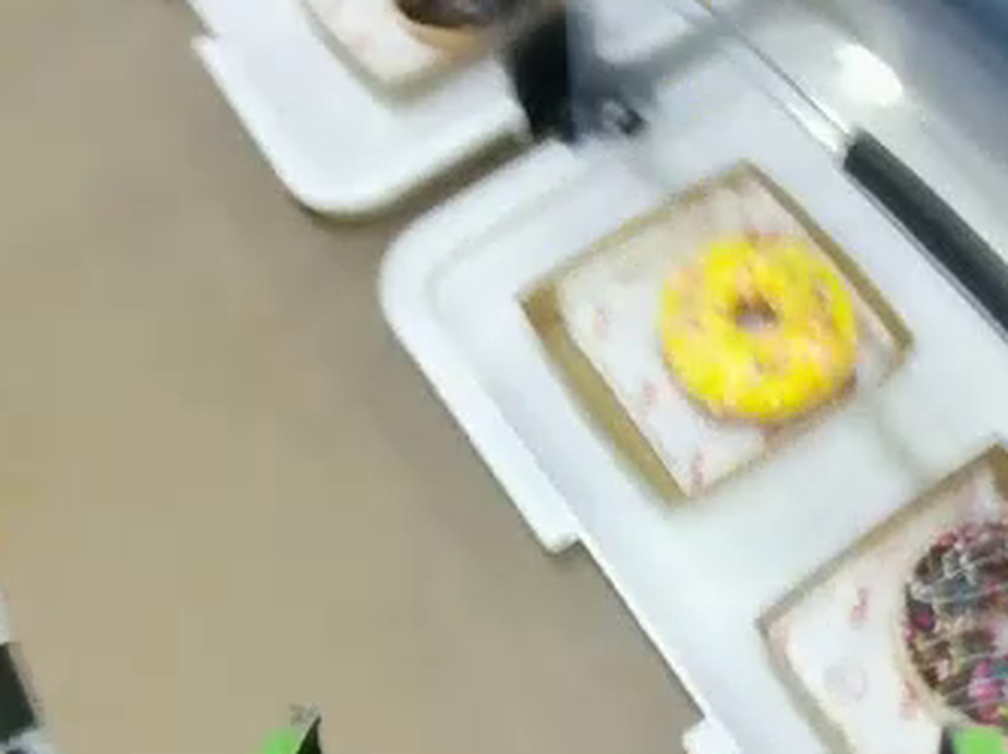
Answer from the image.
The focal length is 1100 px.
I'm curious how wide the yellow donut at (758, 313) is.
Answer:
Close to 90 mm.
